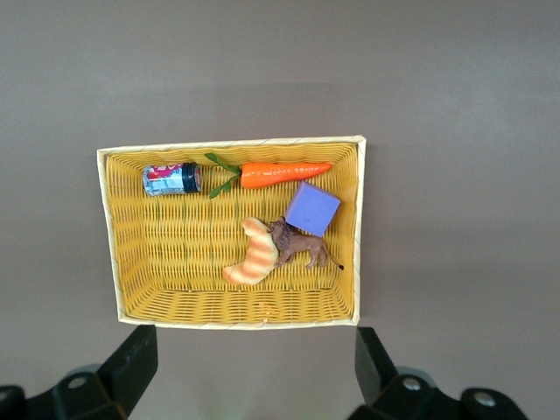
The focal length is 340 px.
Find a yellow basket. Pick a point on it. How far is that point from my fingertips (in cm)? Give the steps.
Where the fingertips would meet: pixel (259, 334), depth ≈ 16.4 cm
Yellow basket: pixel (230, 143), depth ≈ 48.0 cm
Ahead = object depth − fingertip depth = 48.0 − 16.4 = 31.6 cm
Right of the fingertips ≈ -6.2 cm
Down from the fingertips ≈ -15.5 cm
Straight-line distance = √(ahead² + right² + down²) = √(31.6² + (-6.2)² + (-15.5)²) = 35.7 cm
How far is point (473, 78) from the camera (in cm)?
51.5
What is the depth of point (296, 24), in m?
0.510
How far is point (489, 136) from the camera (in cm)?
52.9
